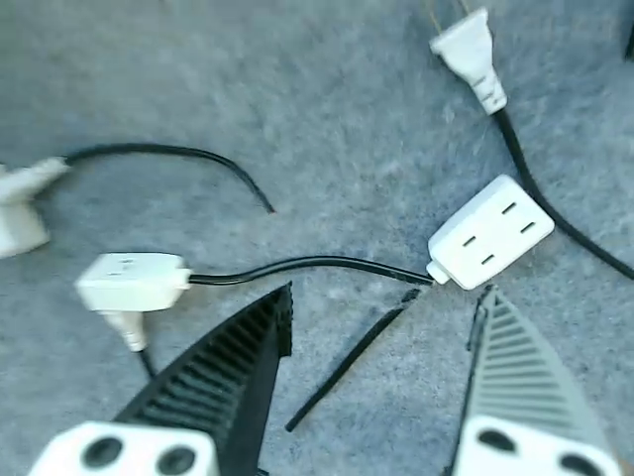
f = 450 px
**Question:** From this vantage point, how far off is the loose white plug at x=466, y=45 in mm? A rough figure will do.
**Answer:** roughly 205 millimetres

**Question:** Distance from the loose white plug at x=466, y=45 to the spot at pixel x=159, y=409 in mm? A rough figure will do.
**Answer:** roughly 195 millimetres

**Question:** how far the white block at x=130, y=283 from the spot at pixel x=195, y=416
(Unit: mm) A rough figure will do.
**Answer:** roughly 160 millimetres

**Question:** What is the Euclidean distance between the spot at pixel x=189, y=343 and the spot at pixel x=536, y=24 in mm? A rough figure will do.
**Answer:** roughly 247 millimetres

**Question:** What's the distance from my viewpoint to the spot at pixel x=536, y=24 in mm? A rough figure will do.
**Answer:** roughly 204 millimetres

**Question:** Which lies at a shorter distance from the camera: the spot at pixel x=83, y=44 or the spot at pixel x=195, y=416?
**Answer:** the spot at pixel x=195, y=416

